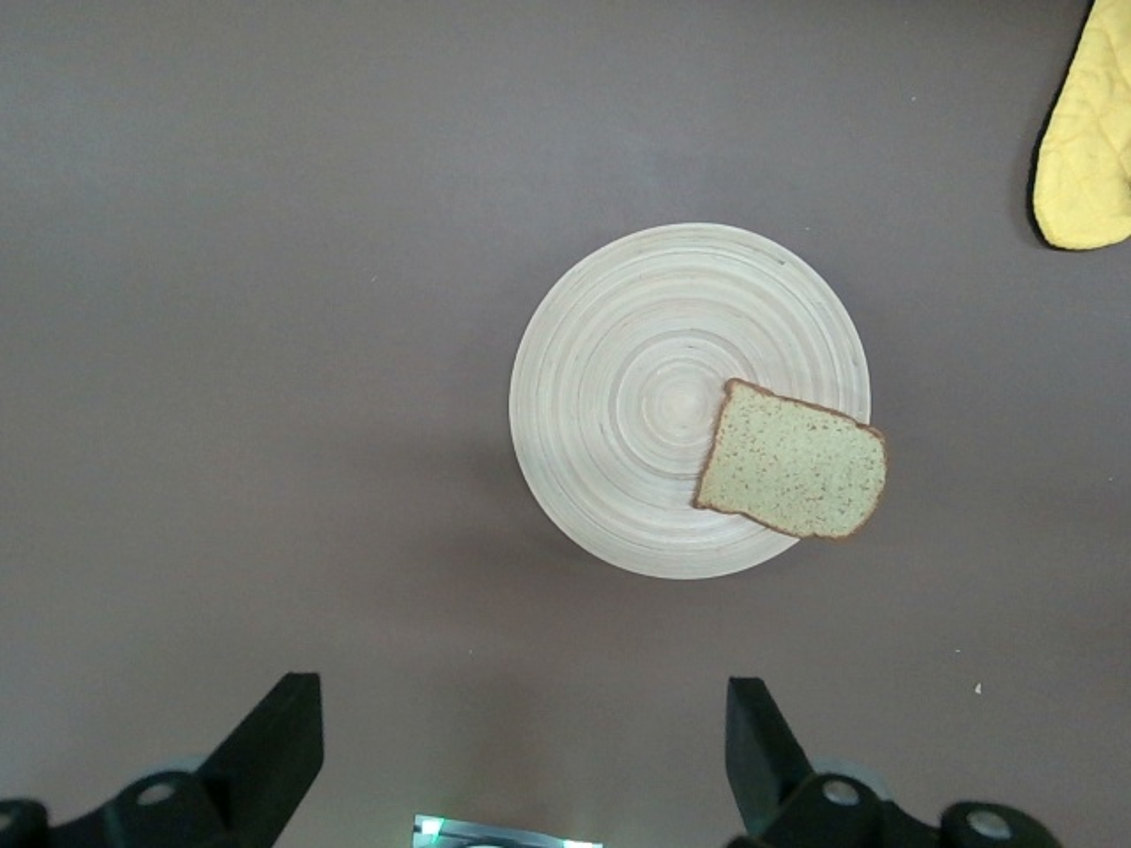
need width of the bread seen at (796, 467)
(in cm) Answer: 13.7 centimeters
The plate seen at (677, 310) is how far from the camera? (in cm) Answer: 57.3 centimeters
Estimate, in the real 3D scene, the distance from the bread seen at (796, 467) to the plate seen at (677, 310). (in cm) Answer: 16.2 centimeters
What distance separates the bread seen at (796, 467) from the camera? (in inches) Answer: 22.0 inches
